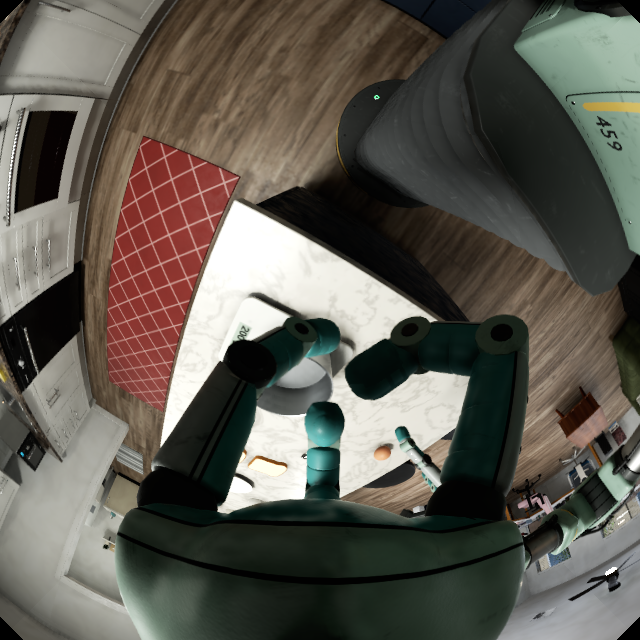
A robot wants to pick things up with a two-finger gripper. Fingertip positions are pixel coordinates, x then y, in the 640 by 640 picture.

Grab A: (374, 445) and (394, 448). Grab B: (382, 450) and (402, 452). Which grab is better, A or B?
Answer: A

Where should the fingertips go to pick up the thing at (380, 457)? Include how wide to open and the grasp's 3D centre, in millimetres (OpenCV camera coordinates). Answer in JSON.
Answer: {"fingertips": [[366, 452], [396, 446]], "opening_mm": 85, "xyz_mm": [172, 364, 664]}

